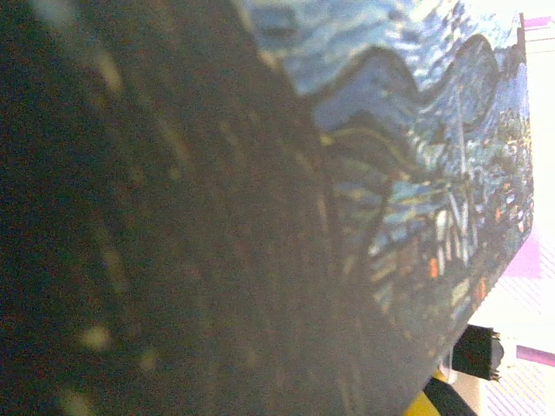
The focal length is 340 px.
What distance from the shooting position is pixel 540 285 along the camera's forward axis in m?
0.509

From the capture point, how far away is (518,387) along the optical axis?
0.495 meters

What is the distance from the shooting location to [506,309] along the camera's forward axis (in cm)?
51.7

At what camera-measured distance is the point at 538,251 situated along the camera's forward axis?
1.696 feet

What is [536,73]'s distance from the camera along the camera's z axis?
0.558 m

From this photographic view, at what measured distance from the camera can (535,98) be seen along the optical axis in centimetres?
55.2

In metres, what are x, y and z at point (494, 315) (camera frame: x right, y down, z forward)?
(0.344, 0.165, 0.521)

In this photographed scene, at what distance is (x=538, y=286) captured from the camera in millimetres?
510

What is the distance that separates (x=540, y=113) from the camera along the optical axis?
546 mm

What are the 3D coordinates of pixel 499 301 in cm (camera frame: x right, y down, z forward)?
(35.1, 14.3, 52.3)

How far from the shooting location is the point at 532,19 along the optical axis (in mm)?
519

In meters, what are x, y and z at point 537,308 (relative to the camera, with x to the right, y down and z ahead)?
(0.398, 0.149, 0.506)
